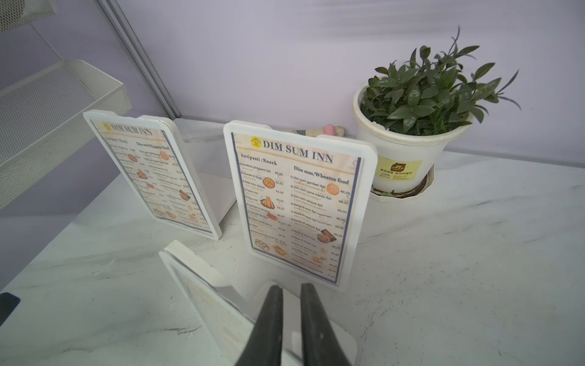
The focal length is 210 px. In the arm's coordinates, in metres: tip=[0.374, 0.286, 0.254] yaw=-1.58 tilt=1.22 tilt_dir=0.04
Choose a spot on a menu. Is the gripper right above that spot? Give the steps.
Menu: at (299, 181)
Spot straight below the gripper: (316, 352)
Error right in the image ~ 0.000 m
Error up in the image ~ 0.126 m
Image right, in the arm's axes = (cos(yaw), sin(yaw)) = (cos(-1.58), sin(-1.58)) = (-0.009, -1.000)
Image up, in the arm's axes = (-sin(yaw), cos(yaw)) = (1.000, -0.009)
Move = error right * image right + error up * image up = 0.000 * (-0.009, -1.000) + 0.126 * (1.000, -0.009) = (0.126, -0.001) m
New position = tip + move = (0.374, 0.286) + (0.126, -0.001) = (0.500, 0.285) m
Length of the move = sqrt(0.126**2 + (-0.001)**2) = 0.126 m
Lined up (within 0.02 m)? 0.126 >= 0.02, so no
